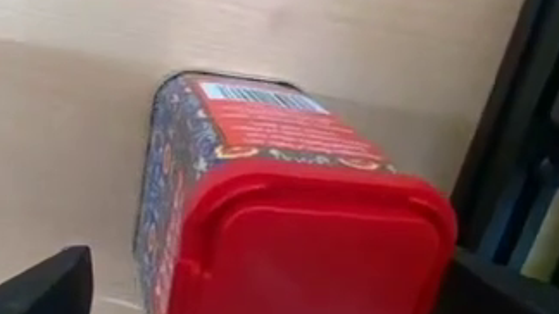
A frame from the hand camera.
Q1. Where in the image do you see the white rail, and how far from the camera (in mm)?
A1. I can't find the white rail in this picture.

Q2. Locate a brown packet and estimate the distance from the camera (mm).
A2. The camera can't see the brown packet from here.

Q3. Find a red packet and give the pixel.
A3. x=282, y=294

